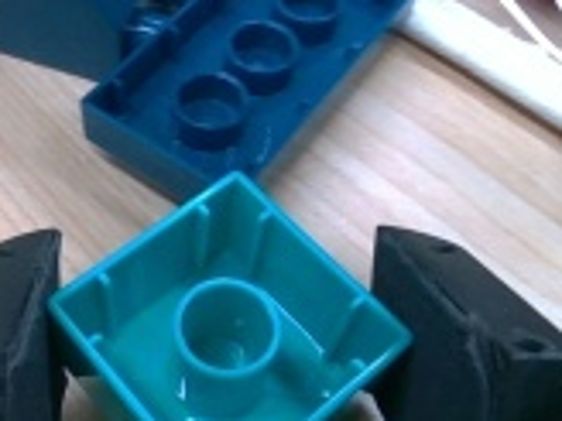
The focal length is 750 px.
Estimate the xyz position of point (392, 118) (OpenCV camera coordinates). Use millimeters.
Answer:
(20, -17, 146)

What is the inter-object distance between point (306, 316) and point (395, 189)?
5.0 centimetres

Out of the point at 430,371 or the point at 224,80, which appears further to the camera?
the point at 224,80

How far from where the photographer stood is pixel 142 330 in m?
0.091

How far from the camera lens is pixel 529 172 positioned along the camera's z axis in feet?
0.471

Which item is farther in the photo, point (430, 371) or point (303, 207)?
point (303, 207)

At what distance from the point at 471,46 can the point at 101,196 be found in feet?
0.252

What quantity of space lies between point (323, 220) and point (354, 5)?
0.047 metres

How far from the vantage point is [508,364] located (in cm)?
6.9

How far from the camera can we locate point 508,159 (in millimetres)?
144

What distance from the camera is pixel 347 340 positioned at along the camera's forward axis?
0.292 ft

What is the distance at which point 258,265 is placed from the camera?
95mm

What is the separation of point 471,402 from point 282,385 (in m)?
0.025

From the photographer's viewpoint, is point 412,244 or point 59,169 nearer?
point 412,244

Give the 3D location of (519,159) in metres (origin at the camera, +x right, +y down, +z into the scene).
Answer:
(0.042, -0.009, 0.145)

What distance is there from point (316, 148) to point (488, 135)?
33 mm

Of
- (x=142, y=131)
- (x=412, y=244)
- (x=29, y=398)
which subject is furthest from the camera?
(x=142, y=131)

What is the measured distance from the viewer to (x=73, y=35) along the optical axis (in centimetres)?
13.1

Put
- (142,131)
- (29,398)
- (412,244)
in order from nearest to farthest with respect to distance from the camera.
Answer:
1. (29,398)
2. (412,244)
3. (142,131)

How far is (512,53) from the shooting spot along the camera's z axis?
5.95 inches

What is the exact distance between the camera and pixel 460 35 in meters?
0.152

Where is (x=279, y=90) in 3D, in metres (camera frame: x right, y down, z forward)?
(-0.001, -0.021, 0.134)
